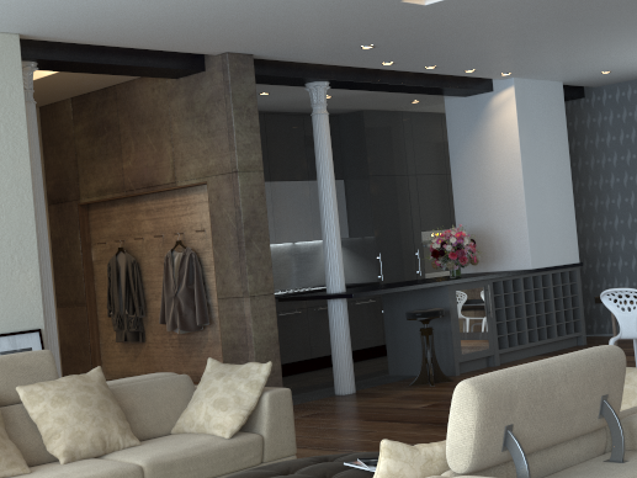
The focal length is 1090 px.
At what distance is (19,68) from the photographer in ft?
25.1

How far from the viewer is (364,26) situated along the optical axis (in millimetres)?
8252

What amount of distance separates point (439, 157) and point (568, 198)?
243 centimetres

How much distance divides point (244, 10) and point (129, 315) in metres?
3.66

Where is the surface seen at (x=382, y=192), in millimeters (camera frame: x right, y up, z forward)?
(784, 564, 13301)

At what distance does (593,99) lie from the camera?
12.9 meters

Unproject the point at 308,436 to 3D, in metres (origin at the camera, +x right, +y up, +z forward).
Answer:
(-0.07, -1.44, 8.00)

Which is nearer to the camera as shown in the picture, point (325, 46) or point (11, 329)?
point (11, 329)

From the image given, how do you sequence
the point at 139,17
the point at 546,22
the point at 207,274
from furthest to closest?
the point at 207,274 → the point at 546,22 → the point at 139,17

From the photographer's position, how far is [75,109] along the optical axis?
10.5 metres

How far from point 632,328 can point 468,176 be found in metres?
4.01

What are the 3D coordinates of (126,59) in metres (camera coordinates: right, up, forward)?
(-1.47, 1.38, 8.57)

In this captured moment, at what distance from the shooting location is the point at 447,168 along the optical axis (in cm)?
1417

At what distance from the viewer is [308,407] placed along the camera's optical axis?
952cm

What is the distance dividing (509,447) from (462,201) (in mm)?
9235

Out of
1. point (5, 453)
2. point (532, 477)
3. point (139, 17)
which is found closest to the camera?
point (532, 477)

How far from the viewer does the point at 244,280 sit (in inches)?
349

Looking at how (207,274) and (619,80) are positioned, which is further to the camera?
(619,80)

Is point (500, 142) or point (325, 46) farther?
point (500, 142)

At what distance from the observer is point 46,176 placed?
1098cm

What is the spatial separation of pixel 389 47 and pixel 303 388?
3593 mm

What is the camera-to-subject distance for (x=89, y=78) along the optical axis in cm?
960

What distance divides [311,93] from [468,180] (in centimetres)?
265
